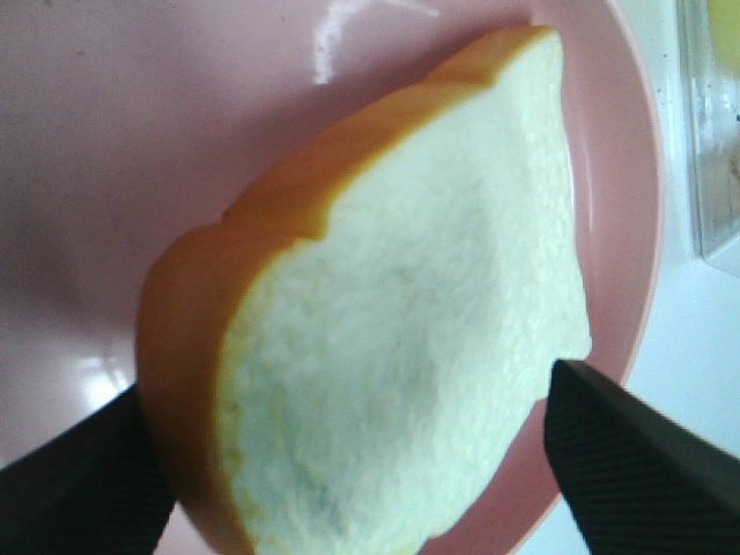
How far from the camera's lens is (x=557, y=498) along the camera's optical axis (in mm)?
197

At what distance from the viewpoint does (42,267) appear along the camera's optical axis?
12.4 cm

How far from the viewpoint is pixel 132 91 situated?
12.3 centimetres

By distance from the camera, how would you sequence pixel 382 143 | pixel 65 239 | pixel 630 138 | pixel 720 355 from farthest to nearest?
pixel 720 355
pixel 630 138
pixel 65 239
pixel 382 143

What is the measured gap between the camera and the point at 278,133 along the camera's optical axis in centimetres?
14.4

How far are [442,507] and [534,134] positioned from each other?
0.092 metres

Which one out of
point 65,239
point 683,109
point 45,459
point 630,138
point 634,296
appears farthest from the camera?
point 683,109

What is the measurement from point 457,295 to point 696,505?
2.36 inches

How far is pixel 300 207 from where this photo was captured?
9.6cm

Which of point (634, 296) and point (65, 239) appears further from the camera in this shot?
point (634, 296)

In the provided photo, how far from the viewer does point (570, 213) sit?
0.553 feet

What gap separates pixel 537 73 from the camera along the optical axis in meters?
0.144

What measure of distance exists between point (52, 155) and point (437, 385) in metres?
0.092

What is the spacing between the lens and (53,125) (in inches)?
4.56

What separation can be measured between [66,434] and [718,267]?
0.863 feet

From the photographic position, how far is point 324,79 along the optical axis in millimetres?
145

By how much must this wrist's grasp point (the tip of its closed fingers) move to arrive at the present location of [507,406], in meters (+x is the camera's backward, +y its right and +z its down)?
(-0.023, 0.035, 0.007)

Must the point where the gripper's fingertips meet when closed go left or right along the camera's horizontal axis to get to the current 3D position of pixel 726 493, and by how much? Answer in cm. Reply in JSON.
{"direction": "right", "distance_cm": 4.5}

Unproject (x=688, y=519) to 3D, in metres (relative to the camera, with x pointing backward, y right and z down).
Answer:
(-0.073, 0.041, 0.034)

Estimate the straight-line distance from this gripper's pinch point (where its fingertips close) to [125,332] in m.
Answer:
0.062

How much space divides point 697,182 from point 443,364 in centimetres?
17.9

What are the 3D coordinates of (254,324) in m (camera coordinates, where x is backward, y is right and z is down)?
(-0.084, -0.017, 0.011)

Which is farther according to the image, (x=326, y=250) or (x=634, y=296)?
(x=634, y=296)

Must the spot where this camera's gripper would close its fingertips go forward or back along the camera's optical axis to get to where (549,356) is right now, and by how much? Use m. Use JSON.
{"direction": "forward", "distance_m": 0.040}

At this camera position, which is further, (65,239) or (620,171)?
(620,171)

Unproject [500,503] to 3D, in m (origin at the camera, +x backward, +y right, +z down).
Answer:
(-0.201, 0.046, 0.088)
